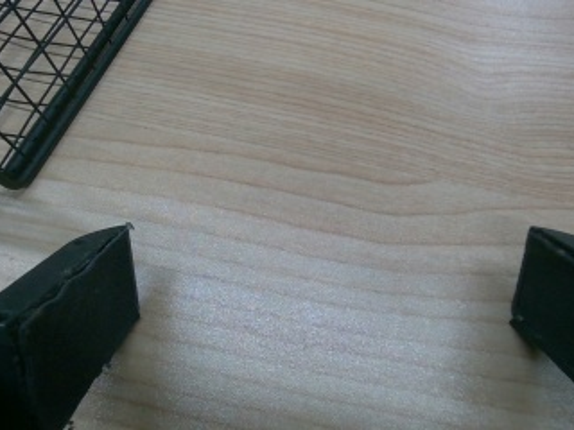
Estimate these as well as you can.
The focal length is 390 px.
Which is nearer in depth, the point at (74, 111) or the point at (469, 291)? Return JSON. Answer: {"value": "point at (469, 291)"}
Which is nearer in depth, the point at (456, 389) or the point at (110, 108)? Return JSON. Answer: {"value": "point at (456, 389)"}
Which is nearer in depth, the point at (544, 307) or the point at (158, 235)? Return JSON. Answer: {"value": "point at (544, 307)"}
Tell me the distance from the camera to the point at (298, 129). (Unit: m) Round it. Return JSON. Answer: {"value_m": 0.12}
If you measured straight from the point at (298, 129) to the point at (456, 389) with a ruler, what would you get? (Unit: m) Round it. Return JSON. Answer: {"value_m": 0.08}
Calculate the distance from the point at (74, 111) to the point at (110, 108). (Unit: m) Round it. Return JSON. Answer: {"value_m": 0.01}
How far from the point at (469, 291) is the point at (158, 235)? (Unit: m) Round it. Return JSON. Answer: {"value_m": 0.08}
